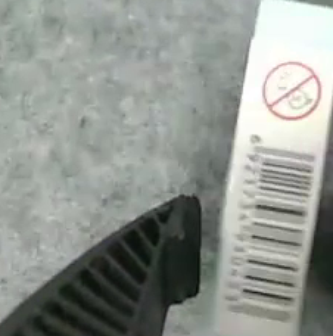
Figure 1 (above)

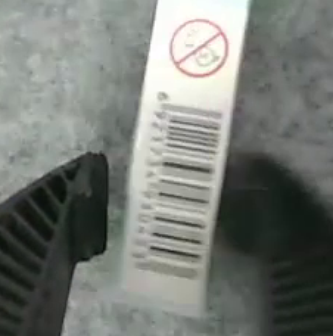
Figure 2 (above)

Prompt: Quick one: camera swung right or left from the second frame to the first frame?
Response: left

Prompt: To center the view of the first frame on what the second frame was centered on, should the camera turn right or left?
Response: right

